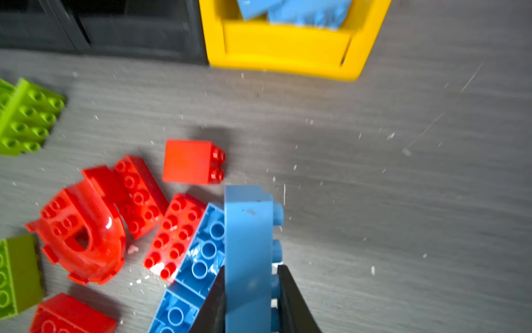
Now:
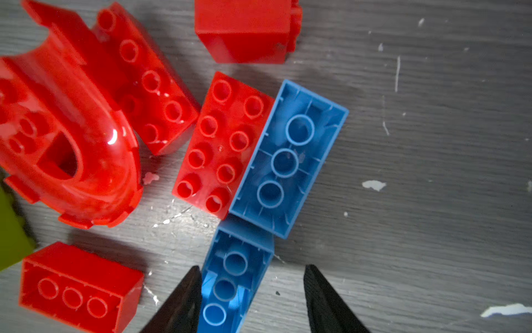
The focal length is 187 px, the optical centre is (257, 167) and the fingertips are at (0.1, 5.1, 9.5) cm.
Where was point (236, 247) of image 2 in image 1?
[177, 304]
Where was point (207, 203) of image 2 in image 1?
[161, 272]
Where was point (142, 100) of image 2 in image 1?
[132, 207]
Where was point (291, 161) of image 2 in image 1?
[212, 249]
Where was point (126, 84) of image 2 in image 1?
[125, 199]
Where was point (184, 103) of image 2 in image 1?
[155, 210]
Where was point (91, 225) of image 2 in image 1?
[88, 281]
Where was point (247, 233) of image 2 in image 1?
[185, 294]
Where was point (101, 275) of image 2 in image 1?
[87, 321]
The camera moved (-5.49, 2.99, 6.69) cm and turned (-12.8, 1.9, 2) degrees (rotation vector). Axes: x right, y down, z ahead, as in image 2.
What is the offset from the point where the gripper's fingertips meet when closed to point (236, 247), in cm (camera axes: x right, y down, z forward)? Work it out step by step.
In image 1: (177, 304)
Lens distortion: small
Without the rotation = (177, 304) rotated by (12.8, -1.9, -2) degrees = (184, 252)
Disparity in x = 184 - 236 = -52 px
Pixels from centre = 184 - 257 = -73 px
Depth = (focal length * move right - pixels from centre * move ahead) / disparity = (187 * (-5.49) - (-73) * 6.69) / (-52) = (-1026.63 - (-488.37)) / (-52) = -538.26 / (-52) = 10.4 cm
Right of the camera ~ -1.2 cm
Down from the camera ~ 4.2 cm
From the fingertips = (right, down, depth) - fingertips = (-1.2, 4.2, 10.4) - (0.1, 5.1, 9.5) = (-1.3, -0.9, 0.9) cm
Is that point where the fingertips would close? maybe
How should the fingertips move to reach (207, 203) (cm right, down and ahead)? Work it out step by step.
In image 1: (161, 272)
Lens distortion: small
Without the rotation = (161, 272) rotated by (12.8, -1.9, -2) degrees = (165, 227)
Disparity in x = 165 - 207 = -42 px
Pixels from centre = 165 - 257 = -92 px
Depth = (focal length * move right - pixels from centre * move ahead) / disparity = (187 * (-5.49) - (-92) * 6.69) / (-42) = (-1026.63 - (-615.48)) / (-42) = -411.15 / (-42) = 9.8 cm
Right of the camera = (x - centre x) * depth / focal length = (207 - 257) * 9.8 / 187 = -2.6 cm
Down from the camera = (y - centre y) * depth / focal length = (203 - 167) * 9.8 / 187 = 1.9 cm
From the fingertips = (right, down, depth) - fingertips = (-2.6, 1.9, 9.8) - (0.1, 5.1, 9.5) = (-2.7, -3.2, 0.3) cm
Is that point where the fingertips would close? no
